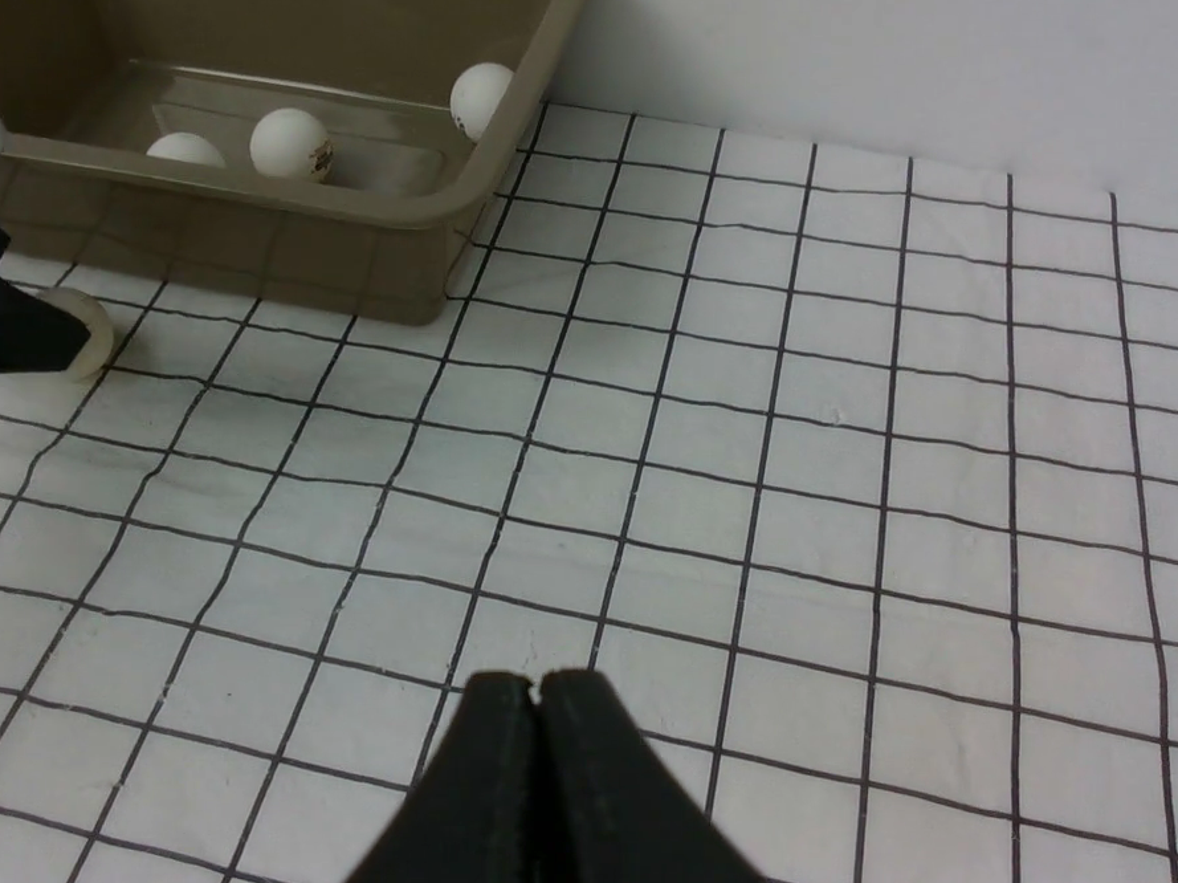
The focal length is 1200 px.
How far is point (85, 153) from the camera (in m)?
0.49
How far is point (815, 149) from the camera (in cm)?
62.6
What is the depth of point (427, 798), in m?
0.09
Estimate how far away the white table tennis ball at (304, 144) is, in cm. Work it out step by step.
Physical span ≈ 4.0 cm
Opposite edges: (251, 141), (333, 147)
Span in the image = √((333 - 251)² + (147 - 141)²) = 82 px
Distance = focal length × physical span / span in the image = 1200 × 4.0 / 82 = 58.5 cm
